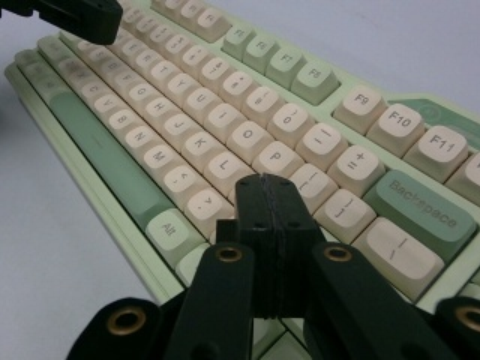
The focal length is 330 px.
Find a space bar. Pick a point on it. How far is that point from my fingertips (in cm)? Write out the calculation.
Where the fingertips would meet: at (259, 198), depth ≈ 11.2 cm
Space bar: at (137, 192), depth ≈ 15.2 cm
Ahead = object depth − fingertip depth = 15.2 − 11.2 = 4.0 cm
Right of the fingertips ≈ -5.3 cm
Down from the fingertips ≈ 0.0 cm
Distance = √(ahead² + right² + down²) = √(4.0² + (-5.3)² + 0.0²) = 6.6 cm
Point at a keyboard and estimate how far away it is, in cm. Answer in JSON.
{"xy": [182, 108], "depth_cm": 18.2}
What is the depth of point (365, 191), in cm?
13.2
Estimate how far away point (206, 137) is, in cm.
16.1
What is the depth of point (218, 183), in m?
0.147
